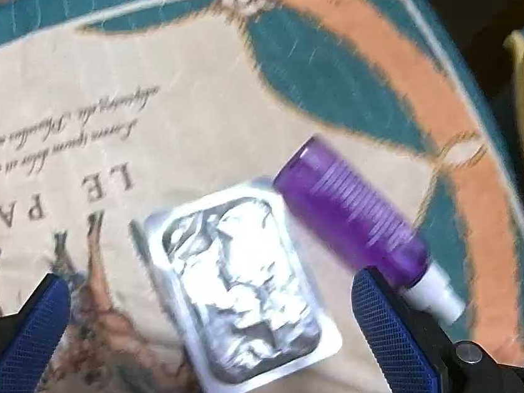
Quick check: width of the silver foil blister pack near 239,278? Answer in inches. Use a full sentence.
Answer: To fit around the silver foil blister pack near 239,278, the fingers should spread 2.7in.
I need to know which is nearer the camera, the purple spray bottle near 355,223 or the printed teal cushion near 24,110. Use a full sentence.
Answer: Checking the purple spray bottle near 355,223 against the printed teal cushion near 24,110, the one with less depth is the purple spray bottle.
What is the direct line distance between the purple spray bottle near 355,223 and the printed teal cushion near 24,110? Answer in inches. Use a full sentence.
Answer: The purple spray bottle near 355,223 and the printed teal cushion near 24,110 sit about 7.3in from each other.
